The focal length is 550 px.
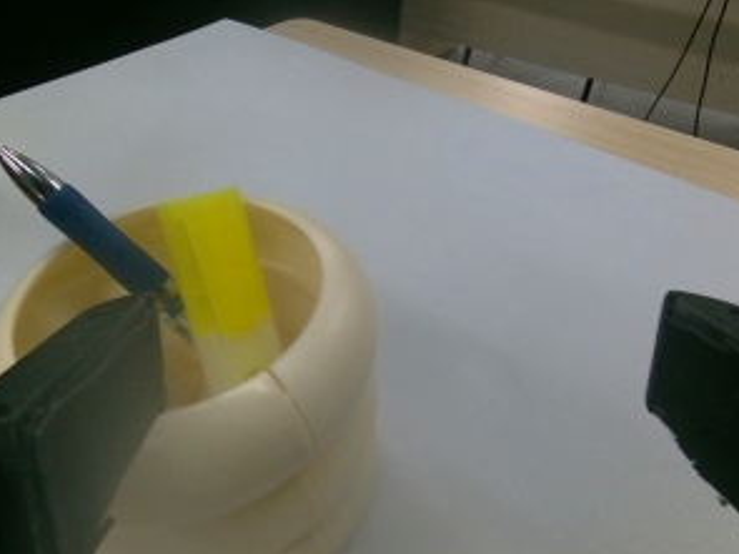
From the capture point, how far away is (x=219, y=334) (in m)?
0.15

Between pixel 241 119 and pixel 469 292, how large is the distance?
9.38 inches

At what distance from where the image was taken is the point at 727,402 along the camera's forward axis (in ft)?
0.26

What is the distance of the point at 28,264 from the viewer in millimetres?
295

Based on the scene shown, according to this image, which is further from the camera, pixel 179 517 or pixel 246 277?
pixel 246 277

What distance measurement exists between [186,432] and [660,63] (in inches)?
57.65

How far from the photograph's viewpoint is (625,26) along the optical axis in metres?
1.28

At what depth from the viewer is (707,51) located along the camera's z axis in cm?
120.9

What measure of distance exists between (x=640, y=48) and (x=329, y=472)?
143.4cm

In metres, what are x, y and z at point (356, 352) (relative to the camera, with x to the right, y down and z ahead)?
(-0.003, 0.018, 0.133)

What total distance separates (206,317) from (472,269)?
0.17 m

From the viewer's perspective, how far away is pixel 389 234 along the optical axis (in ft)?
1.00

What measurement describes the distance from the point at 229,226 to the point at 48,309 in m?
0.06

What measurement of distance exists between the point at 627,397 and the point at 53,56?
0.82 meters

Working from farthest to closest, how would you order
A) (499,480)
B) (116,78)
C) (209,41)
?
(209,41) → (116,78) → (499,480)

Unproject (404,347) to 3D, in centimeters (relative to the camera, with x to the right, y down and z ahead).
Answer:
(1.6, 3.2, 24.8)

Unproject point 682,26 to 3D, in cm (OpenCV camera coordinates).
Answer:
(68.8, -55.1, 120.4)

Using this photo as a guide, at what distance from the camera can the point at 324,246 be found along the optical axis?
0.15 metres

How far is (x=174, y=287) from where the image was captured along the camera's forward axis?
0.15 metres

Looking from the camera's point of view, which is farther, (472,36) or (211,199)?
(472,36)

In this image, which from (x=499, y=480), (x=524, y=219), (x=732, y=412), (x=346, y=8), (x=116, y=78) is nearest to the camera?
(x=732, y=412)

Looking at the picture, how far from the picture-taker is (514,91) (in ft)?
1.58

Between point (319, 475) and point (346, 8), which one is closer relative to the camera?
point (319, 475)
